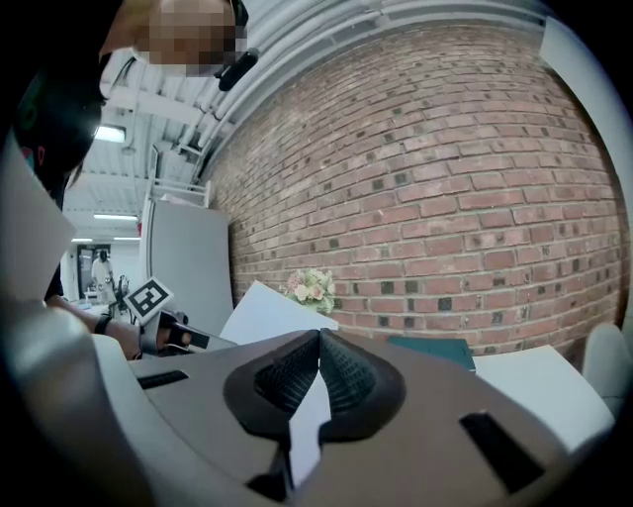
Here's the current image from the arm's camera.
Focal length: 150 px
3D distance between the spot at pixel (214, 180) and the spot at pixel (373, 304): 202 cm
farther from lens, the spot at pixel (387, 312) or the spot at pixel (214, 180): the spot at pixel (214, 180)
nearer to lens (the spot at pixel (417, 319) / the spot at pixel (335, 154)): the spot at pixel (417, 319)
far object the spot at pixel (441, 195) vs the spot at pixel (219, 157): the spot at pixel (219, 157)
camera-to-spot at pixel (373, 304) distance: 50 cm
